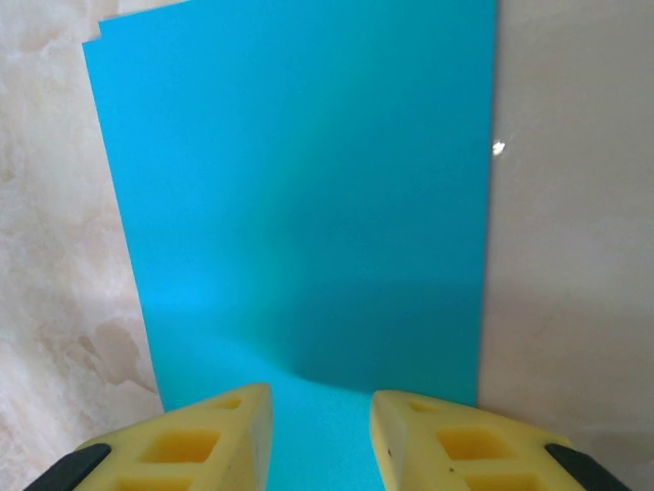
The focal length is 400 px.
Question: Is the fingertip distance to the blue sheet at (x=298, y=143) shorter than 10cm? Write 1 for yes and 0 for no.
Answer: 1

